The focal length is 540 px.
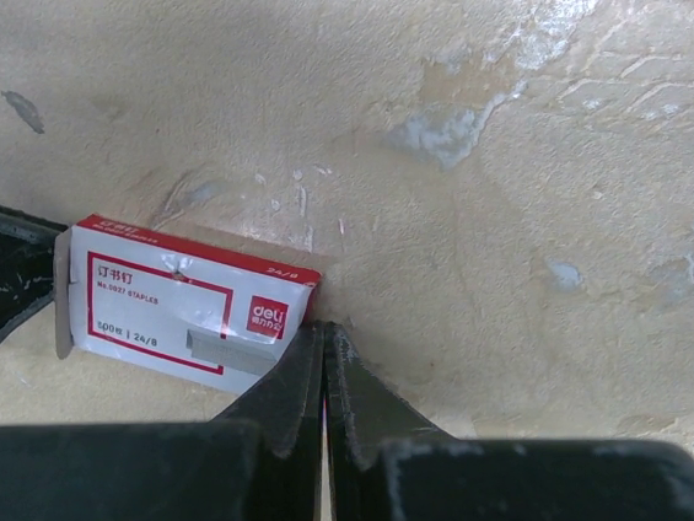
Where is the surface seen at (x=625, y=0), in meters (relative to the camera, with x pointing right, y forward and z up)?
(0.058, 0.114, 0.055)

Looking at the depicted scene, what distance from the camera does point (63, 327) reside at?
155 mm

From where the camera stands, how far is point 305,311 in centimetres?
13.9

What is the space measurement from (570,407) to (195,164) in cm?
12.1

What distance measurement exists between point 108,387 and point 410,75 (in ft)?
0.440

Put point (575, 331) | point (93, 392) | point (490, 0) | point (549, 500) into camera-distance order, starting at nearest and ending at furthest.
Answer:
point (549, 500)
point (490, 0)
point (575, 331)
point (93, 392)

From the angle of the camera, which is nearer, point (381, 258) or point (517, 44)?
point (517, 44)

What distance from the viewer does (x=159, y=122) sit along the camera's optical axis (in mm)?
139

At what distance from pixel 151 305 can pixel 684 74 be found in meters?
0.140

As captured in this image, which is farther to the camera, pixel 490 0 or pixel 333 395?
pixel 490 0

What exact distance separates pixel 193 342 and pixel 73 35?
0.086 m

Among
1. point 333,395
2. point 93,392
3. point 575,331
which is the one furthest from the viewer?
point 93,392

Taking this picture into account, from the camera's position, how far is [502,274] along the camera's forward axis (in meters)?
0.138

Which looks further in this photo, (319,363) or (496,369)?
(496,369)

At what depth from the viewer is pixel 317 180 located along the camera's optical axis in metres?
0.137

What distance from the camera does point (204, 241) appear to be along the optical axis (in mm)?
148

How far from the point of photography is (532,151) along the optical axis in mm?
127

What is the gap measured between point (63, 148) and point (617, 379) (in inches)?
6.42

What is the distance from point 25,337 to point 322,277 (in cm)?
10.4

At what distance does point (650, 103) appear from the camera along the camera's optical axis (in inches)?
4.71

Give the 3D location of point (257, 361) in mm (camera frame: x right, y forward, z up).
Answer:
(-24, 144, -28)

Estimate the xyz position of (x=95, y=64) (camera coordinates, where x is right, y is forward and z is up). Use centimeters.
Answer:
(-6.5, 13.6, 5.1)

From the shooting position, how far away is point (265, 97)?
13.2 cm
